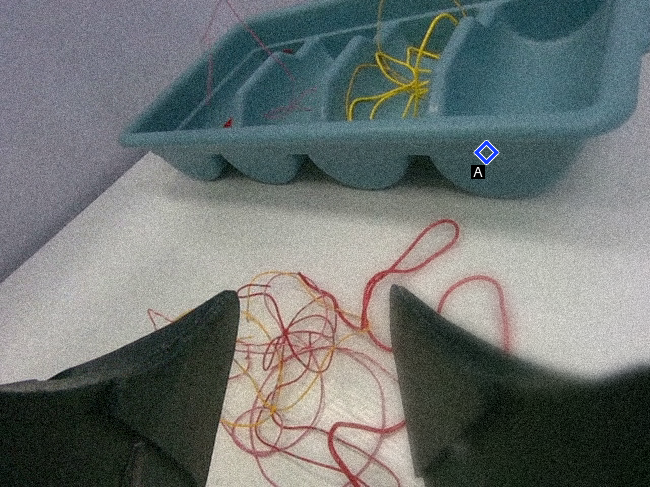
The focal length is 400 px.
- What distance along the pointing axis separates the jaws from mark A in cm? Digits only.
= 14.0
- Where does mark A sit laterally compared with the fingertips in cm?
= 11.4 to the right
